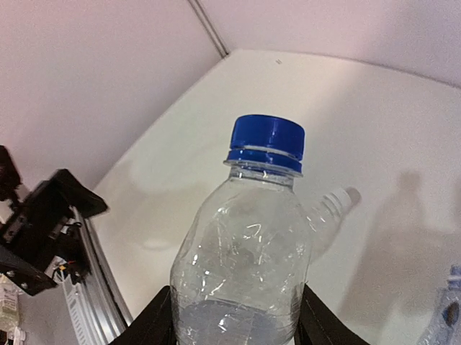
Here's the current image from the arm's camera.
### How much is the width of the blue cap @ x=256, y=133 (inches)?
0.7 inches

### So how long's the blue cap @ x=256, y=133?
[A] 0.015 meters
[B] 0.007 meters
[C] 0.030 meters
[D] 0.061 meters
C

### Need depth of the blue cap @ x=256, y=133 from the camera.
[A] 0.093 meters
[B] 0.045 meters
A

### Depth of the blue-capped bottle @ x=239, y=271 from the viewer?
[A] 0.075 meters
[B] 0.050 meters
A

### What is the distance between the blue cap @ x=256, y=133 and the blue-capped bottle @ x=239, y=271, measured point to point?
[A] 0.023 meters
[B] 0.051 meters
B

